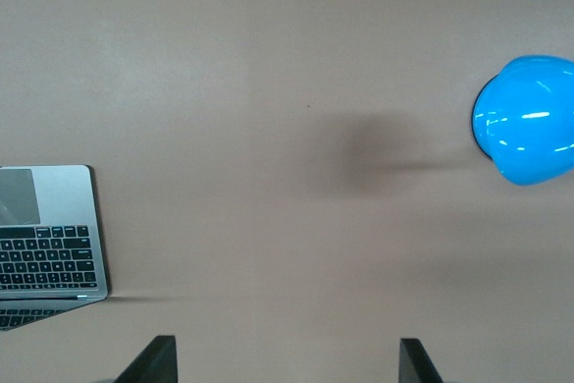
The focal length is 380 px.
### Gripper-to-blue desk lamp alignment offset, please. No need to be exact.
192 mm right and 116 mm up

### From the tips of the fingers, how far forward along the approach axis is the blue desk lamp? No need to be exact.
147 mm

